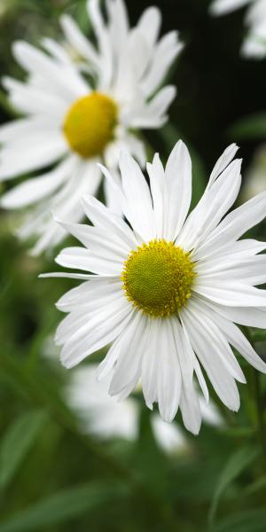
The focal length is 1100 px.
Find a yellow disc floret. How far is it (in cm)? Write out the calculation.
Location: (158, 277)
Edge pixels: (153, 316), (162, 239)
Apparent size = √((162 − 153)² + (316 − 239)²) = 78 px
Real size ≈ 1.8 cm
Depth = focal length × real size ÷ apparent size = 1100 × 1.8 ÷ 78 = 25.4 cm
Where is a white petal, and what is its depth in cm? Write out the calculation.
Location: (187, 381)
Edge pixels: (176, 318), (194, 434)
Apparent size = √((194 − 176)² + (434 − 318)²) = 117 px
Real size ≈ 2.6 cm
Depth = focal length × real size ÷ apparent size = 1100 × 2.6 ÷ 117 = 24.4 cm
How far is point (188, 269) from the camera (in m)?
0.253
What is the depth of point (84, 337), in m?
0.253
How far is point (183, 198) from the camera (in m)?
0.250
